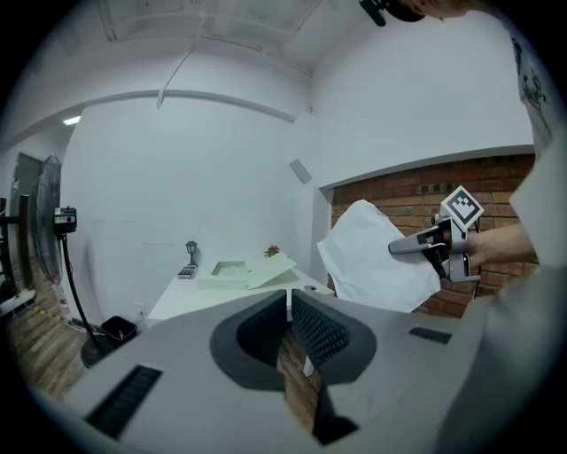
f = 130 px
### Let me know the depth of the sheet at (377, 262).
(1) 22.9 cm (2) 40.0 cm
(1) 22.9 cm

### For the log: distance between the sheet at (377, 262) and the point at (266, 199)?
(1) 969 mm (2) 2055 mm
(1) 969 mm

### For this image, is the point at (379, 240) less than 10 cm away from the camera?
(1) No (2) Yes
(1) No

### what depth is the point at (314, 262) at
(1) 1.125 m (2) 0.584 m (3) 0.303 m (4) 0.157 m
(1) 1.125 m

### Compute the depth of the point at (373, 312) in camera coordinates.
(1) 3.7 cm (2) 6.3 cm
(2) 6.3 cm

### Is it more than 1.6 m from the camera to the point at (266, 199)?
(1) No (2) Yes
(1) No

